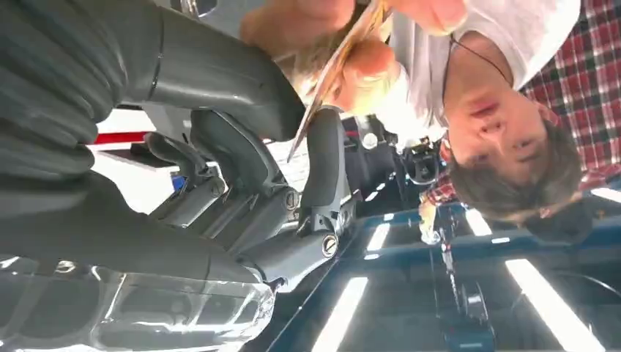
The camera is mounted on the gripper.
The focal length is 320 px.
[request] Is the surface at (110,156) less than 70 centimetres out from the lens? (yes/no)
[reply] no
